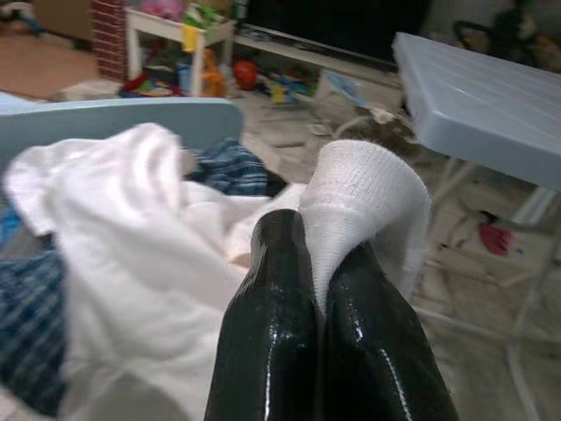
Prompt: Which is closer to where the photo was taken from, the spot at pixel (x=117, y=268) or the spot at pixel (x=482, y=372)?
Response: spot at pixel (x=117, y=268)

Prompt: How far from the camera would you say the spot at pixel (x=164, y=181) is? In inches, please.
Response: 11.5

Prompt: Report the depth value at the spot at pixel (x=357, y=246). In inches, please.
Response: 2.8

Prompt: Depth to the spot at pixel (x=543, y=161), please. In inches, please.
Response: 15.7

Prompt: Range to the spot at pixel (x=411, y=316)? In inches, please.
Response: 2.4

